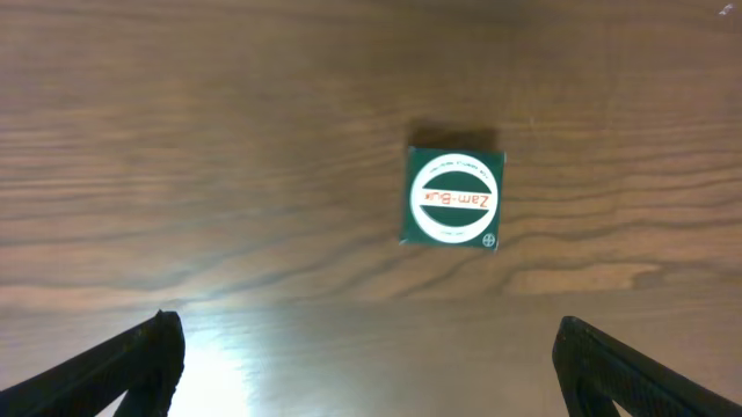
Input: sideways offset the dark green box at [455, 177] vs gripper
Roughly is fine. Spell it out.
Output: right by fifty-three millimetres
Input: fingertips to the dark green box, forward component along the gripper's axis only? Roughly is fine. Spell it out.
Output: one hundred fifty millimetres
